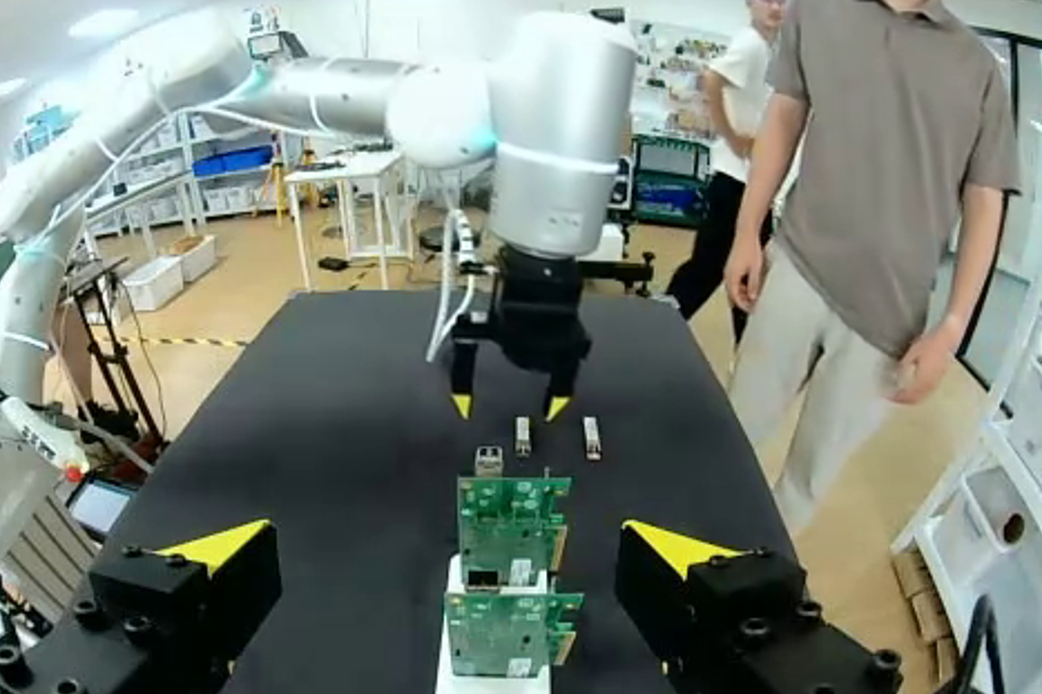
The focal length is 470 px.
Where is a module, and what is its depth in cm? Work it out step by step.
Pixel: (512, 523)
Edges: (460, 533), (565, 533)
Size in pixels = 565 - 460 = 105 px
True size ≈ 6.6 cm
Distance = focal length · true size / size in pixels = 470 · 6.6 / 105 = 29.5 cm
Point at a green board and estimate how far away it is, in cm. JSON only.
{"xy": [507, 634], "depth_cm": 21.9}
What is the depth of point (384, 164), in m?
2.04
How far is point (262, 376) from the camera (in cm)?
60.6
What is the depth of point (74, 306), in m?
1.24
